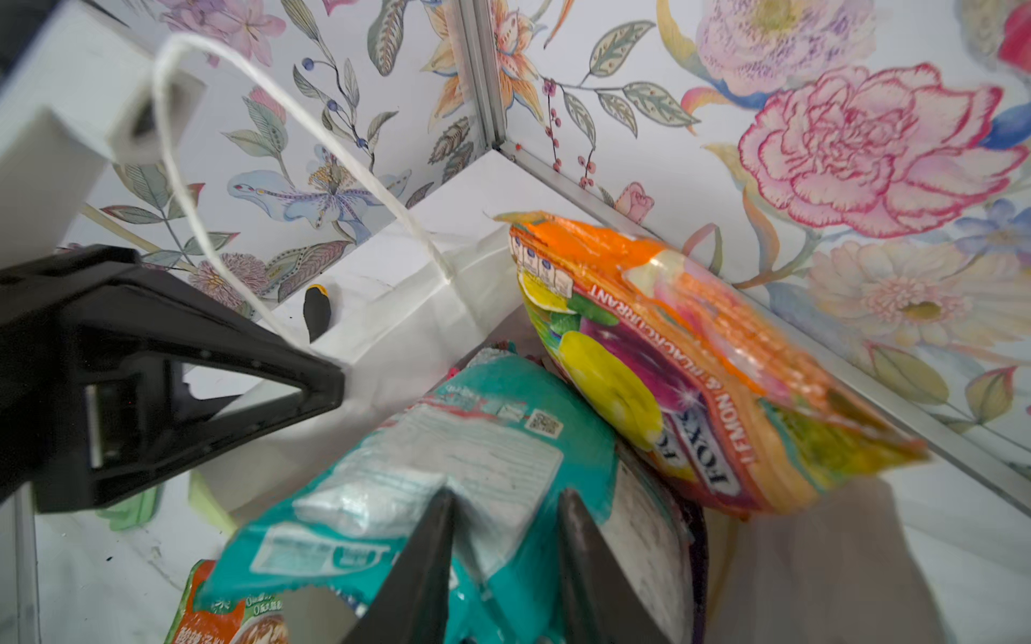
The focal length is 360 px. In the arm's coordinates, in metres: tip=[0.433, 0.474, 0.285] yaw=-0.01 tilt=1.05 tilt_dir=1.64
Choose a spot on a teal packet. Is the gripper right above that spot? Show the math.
Teal packet: pixel (306, 546)
Going straight down, the gripper lands at: (498, 511)
Error right in the image ≈ -0.047 m
Error up in the image ≈ -0.006 m
Image right, in the arm's axes = (cos(yaw), sin(yaw)) = (cos(-0.01), sin(-0.01)) = (1.000, -0.010)
Image up, in the arm's axes = (-sin(yaw), cos(yaw)) = (0.010, 1.000)
Move = error right · image right + error up · image up = -0.047 · (1.000, -0.010) + (-0.006) · (0.010, 1.000) = (-0.047, -0.006) m
Goal = tip + move = (0.433, 0.474) + (-0.047, -0.006) = (0.386, 0.468) m
Length of the move = √((-0.047)² + (-0.006)²) = 0.047 m
Lined up (within 0.02 m)? 0.047 ≥ 0.02, so no
